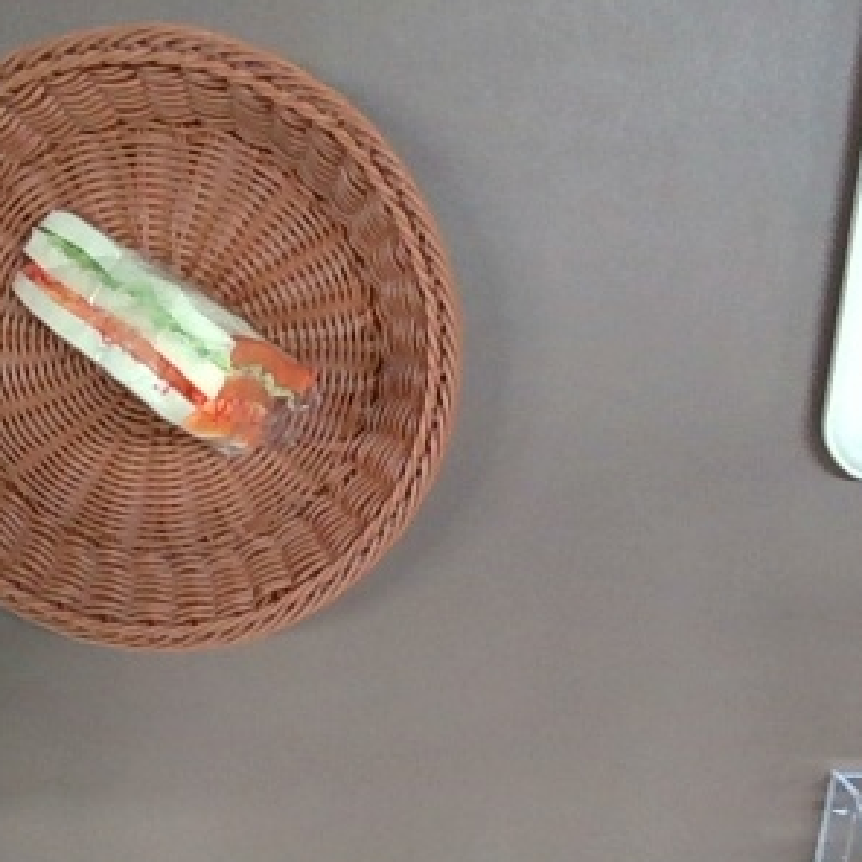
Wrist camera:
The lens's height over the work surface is 24 in.
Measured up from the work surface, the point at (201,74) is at 2 in.
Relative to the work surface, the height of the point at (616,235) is 0 in.
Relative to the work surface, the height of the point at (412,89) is 0 in.
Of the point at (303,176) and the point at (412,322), the point at (303,176) is lower.
